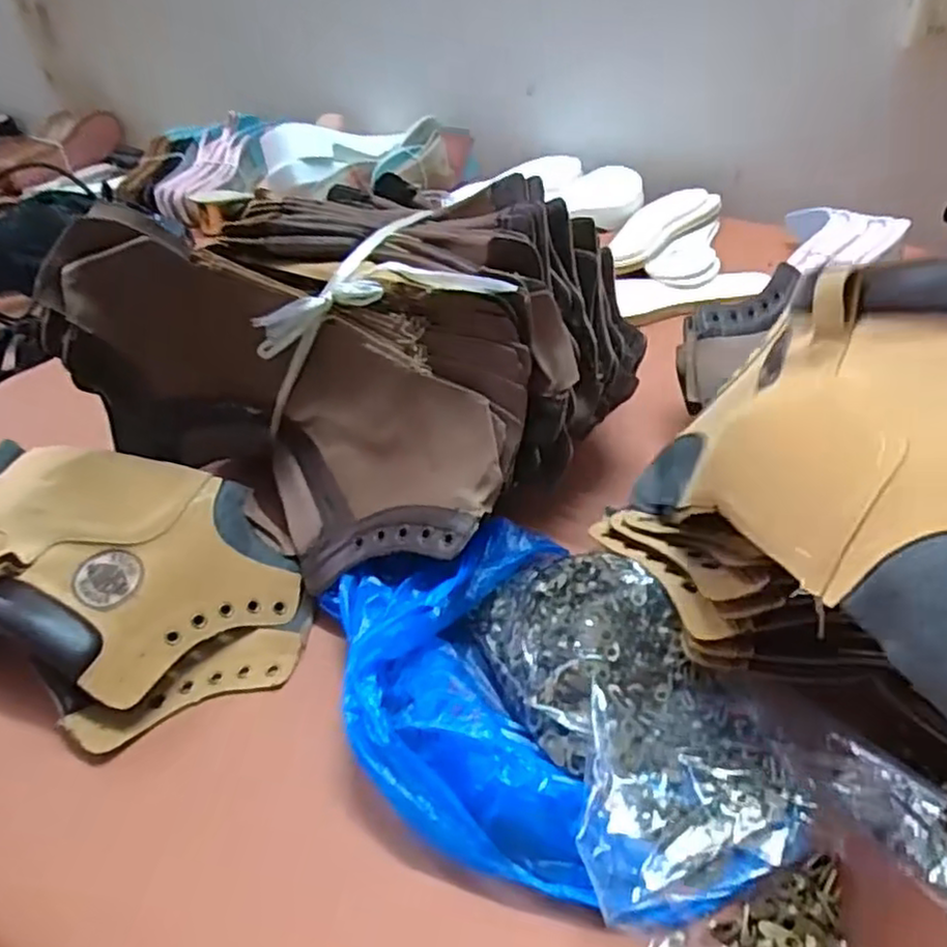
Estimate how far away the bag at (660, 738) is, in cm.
37.9
